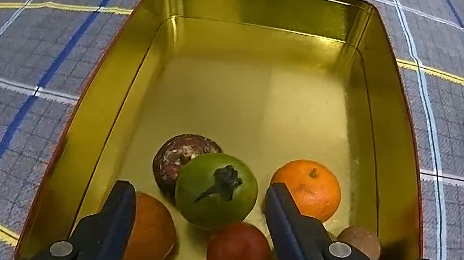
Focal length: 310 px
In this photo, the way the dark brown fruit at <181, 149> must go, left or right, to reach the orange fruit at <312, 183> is right.
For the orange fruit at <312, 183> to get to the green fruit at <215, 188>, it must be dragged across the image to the left.
